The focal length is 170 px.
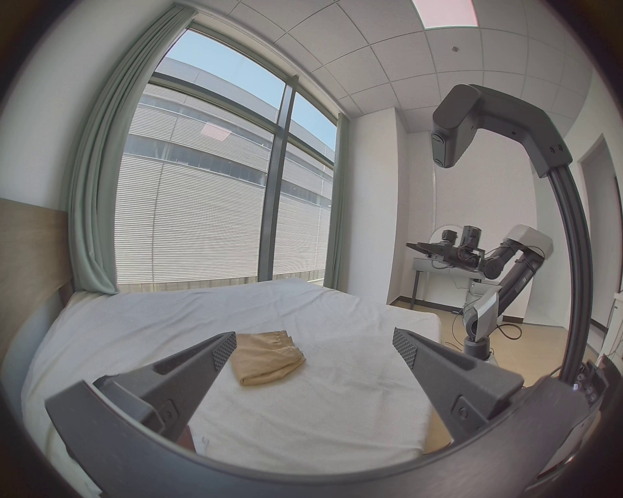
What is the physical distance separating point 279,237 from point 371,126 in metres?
2.228

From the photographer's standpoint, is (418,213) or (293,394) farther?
(418,213)

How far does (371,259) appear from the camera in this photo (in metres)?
2.144

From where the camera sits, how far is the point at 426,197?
90.93 inches

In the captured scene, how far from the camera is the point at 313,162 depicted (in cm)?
215.2

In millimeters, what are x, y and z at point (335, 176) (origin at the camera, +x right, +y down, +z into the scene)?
(351, -1043, 2264)

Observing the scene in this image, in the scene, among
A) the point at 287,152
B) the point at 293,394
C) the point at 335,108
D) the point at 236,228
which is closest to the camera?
the point at 293,394

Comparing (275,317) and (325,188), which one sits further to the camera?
(325,188)

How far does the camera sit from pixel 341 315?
0.972 meters

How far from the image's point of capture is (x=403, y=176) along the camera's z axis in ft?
7.107

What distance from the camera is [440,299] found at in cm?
213.5

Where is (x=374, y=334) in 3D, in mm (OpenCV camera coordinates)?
(320, 427, 760)

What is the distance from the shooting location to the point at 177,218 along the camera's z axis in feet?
3.503

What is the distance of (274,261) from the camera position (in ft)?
5.788

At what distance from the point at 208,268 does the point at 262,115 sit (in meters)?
1.679

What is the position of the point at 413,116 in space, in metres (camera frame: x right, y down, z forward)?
(1.668, -2.171, 2.031)

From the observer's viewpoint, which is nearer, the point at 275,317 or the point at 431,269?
the point at 275,317

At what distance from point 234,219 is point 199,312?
0.931 m

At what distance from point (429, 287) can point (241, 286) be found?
2.594 meters

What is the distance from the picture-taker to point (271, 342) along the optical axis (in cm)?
57.1

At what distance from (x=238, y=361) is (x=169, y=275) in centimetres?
103.9

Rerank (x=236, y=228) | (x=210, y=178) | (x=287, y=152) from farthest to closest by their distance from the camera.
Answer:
(x=287, y=152)
(x=236, y=228)
(x=210, y=178)

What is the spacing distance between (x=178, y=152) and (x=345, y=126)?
7.914ft
